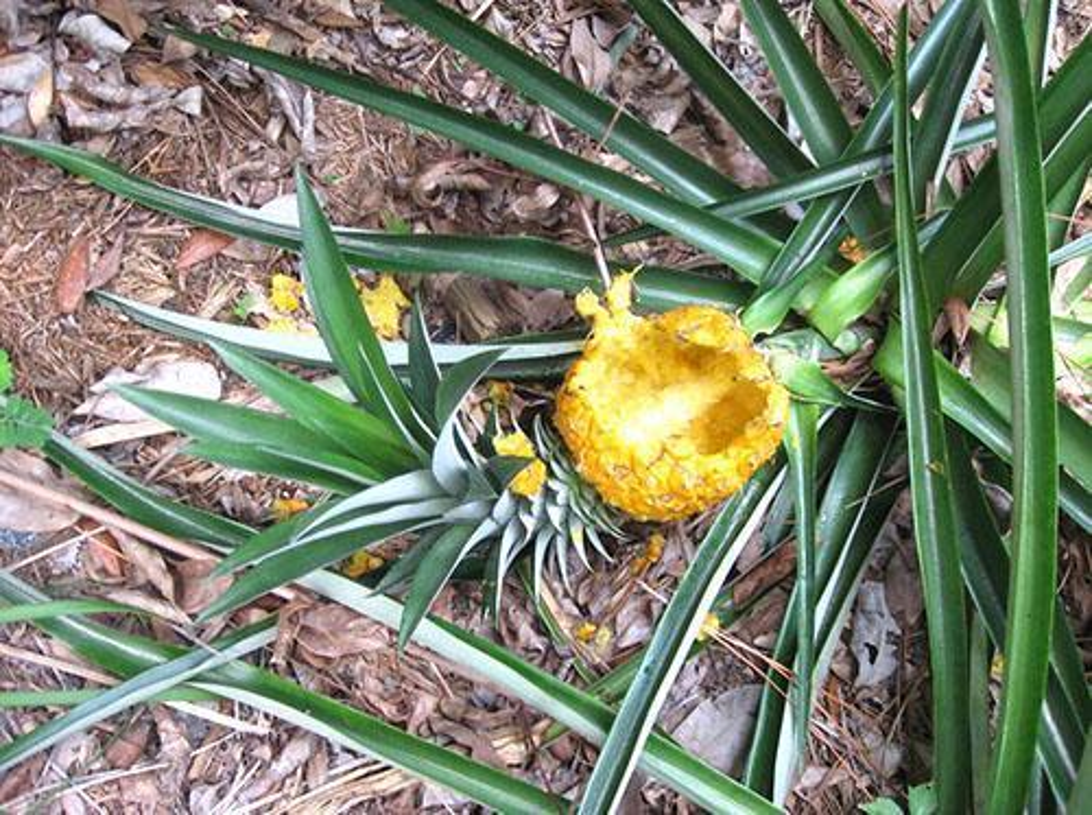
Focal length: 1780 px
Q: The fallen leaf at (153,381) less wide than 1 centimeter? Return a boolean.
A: False
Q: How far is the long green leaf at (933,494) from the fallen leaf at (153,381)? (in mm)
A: 427 millimeters
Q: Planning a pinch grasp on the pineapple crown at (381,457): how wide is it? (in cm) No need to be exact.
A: 17 centimeters
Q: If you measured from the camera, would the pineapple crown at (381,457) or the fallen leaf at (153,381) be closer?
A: The pineapple crown
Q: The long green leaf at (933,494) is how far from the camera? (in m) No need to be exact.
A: 0.81 meters
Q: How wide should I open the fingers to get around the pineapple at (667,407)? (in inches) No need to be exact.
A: 4 inches
